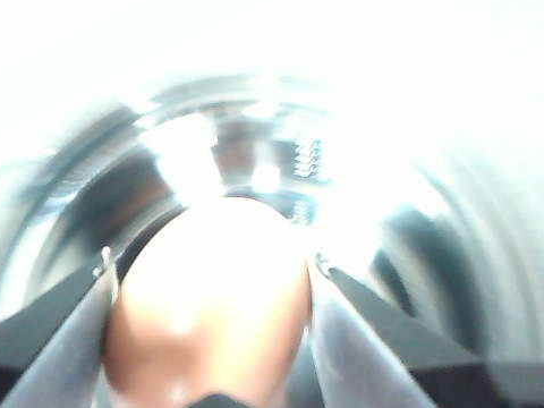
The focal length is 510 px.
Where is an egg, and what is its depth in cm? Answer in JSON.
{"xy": [209, 315], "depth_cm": 10.6}
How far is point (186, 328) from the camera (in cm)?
10.4
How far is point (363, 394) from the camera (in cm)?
10.4
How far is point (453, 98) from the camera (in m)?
0.39
